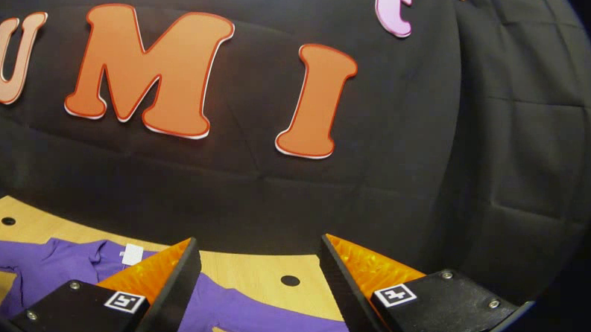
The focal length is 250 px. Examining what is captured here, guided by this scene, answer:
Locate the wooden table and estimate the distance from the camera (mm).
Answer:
(250, 272), 603 mm

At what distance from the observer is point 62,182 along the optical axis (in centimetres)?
41.0

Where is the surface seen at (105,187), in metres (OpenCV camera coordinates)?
(-0.467, 0.080, 0.459)

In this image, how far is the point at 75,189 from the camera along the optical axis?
1.421 feet

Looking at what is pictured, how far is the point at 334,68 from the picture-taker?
20.38 inches

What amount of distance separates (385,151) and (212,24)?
1.906ft

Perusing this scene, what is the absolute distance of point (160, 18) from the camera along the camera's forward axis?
0.34 m

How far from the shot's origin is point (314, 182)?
0.62m

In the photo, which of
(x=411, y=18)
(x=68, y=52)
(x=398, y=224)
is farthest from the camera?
(x=398, y=224)

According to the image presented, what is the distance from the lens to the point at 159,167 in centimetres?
47.9

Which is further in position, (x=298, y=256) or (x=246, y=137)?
(x=298, y=256)

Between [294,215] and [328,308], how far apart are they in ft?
1.02

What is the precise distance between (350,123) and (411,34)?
0.40 meters

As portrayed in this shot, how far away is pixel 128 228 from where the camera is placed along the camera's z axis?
53.7 cm

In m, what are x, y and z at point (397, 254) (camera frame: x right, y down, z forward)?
(0.410, 0.395, 0.820)

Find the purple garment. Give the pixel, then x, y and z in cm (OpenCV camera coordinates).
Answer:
(71, 264), at (-46.2, 27.6, 30.4)

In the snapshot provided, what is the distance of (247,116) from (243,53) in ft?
0.51

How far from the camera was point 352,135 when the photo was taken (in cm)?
60.4

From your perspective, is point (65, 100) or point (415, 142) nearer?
point (65, 100)
